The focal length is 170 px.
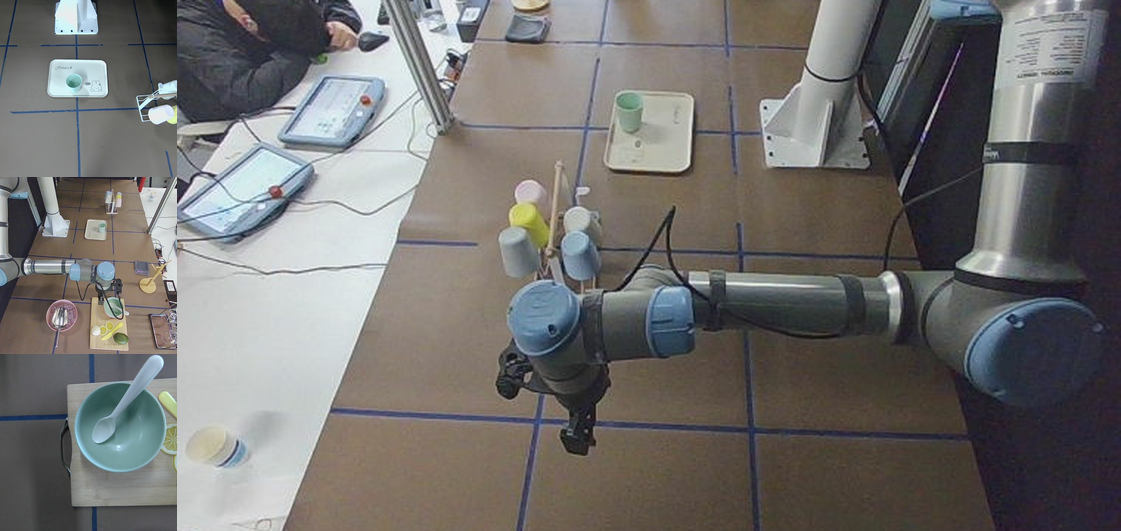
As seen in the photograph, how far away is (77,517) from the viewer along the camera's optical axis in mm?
351

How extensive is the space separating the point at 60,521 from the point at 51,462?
12.4cm

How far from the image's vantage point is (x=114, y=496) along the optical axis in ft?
1.083

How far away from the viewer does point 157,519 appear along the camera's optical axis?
340mm

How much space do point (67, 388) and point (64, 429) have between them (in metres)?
0.081

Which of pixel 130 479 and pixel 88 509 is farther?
pixel 88 509

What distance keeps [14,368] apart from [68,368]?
0.111 m

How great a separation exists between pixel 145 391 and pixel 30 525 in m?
0.339

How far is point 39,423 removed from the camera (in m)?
0.350

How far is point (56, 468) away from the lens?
1.151ft

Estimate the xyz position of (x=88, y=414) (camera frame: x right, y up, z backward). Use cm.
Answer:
(0.1, 4.7, -28.6)

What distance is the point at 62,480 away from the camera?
13.81 inches

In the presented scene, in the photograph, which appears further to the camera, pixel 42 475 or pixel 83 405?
pixel 42 475

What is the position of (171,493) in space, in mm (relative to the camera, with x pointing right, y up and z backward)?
(158, -97, -324)

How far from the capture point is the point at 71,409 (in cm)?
33.1

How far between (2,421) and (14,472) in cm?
11.0

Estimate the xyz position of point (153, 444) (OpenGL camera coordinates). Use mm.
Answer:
(100, -4, -263)

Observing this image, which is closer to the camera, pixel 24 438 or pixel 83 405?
pixel 83 405

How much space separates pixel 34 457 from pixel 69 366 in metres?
0.201

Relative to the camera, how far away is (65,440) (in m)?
0.348

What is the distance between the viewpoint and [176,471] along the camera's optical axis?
32.2 cm

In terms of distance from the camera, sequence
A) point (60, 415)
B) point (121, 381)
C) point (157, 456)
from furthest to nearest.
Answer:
point (60, 415), point (157, 456), point (121, 381)

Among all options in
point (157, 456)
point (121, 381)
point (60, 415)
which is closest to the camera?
point (121, 381)
